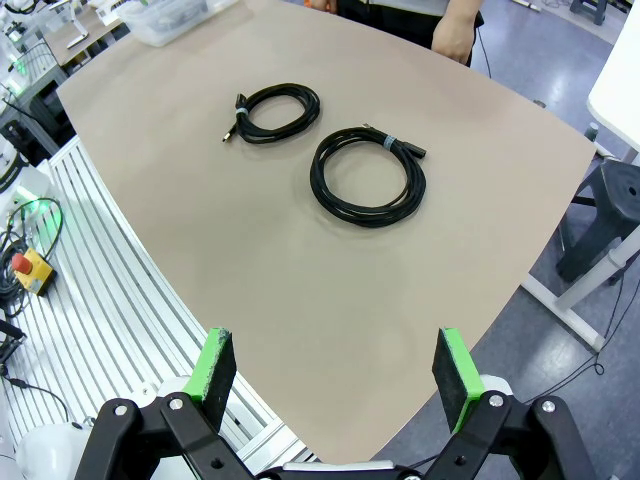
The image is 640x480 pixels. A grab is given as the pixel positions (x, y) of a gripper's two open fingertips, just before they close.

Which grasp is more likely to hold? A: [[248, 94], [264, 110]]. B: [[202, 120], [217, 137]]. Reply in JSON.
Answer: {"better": "A", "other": "misses"}

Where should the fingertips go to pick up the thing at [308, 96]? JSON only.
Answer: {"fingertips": [[223, 131], [256, 120]]}

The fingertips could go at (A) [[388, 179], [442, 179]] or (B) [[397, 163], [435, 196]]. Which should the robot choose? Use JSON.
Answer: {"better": "A", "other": "slips"}

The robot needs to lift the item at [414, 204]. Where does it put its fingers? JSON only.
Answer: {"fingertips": [[398, 178], [431, 177]]}

